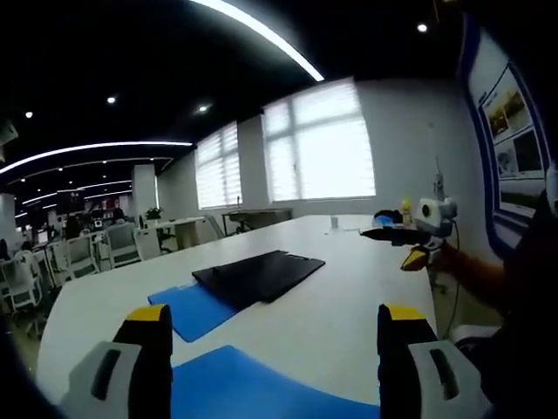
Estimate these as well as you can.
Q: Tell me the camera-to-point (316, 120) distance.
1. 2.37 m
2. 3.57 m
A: 1. 2.37 m
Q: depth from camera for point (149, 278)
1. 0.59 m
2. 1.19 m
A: 1. 0.59 m
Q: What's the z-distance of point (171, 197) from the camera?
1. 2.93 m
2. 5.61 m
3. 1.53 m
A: 2. 5.61 m
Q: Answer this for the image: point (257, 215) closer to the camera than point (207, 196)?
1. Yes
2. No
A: 1. Yes
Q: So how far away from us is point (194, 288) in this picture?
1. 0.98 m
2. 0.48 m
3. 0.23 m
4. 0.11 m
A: 2. 0.48 m
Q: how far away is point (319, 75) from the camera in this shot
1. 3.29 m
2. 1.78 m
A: 2. 1.78 m
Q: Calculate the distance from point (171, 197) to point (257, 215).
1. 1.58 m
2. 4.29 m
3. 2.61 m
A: 2. 4.29 m
